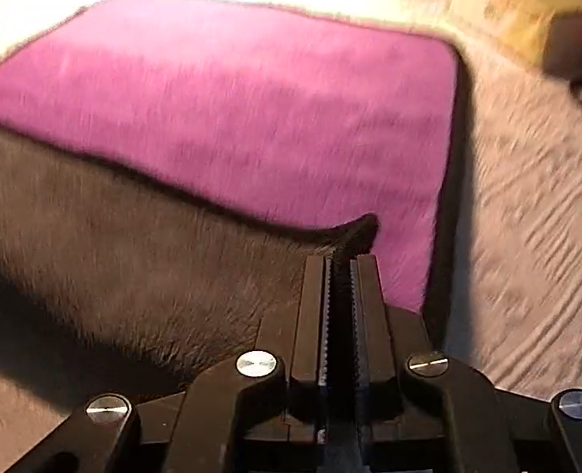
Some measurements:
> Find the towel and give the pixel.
(226,99)
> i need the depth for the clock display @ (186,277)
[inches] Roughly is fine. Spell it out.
Not in the image
